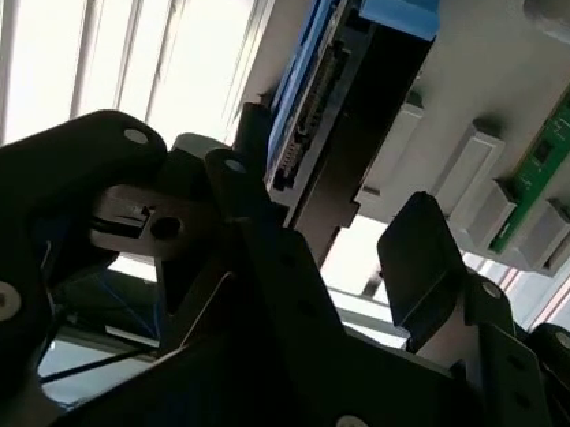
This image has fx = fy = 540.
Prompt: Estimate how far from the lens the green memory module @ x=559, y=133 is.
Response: Roughly 26.7 cm.

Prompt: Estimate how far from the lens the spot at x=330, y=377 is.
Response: Roughly 7.1 cm.

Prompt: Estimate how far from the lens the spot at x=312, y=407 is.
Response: Roughly 6.5 cm.

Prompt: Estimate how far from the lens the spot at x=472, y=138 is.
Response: Roughly 27.7 cm.

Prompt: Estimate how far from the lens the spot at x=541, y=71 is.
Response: Roughly 26.6 cm.

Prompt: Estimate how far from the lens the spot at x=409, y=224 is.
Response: Roughly 14.9 cm.

